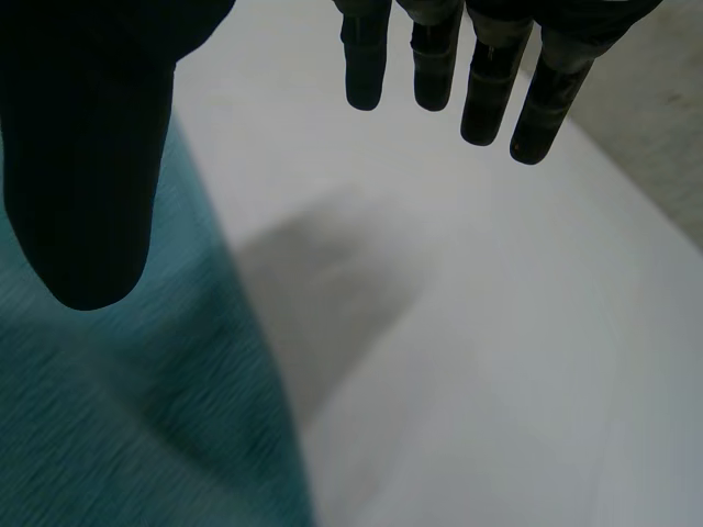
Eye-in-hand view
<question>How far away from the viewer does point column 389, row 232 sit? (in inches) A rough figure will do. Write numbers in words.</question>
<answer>Twelve inches.</answer>
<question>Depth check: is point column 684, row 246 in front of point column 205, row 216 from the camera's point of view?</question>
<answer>No.</answer>
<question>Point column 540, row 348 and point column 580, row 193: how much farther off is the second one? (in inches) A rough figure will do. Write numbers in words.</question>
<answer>Eight inches.</answer>
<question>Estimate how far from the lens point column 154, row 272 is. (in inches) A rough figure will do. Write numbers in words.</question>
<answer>Eight inches.</answer>
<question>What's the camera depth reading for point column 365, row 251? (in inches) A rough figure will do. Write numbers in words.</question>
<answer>Eleven inches.</answer>
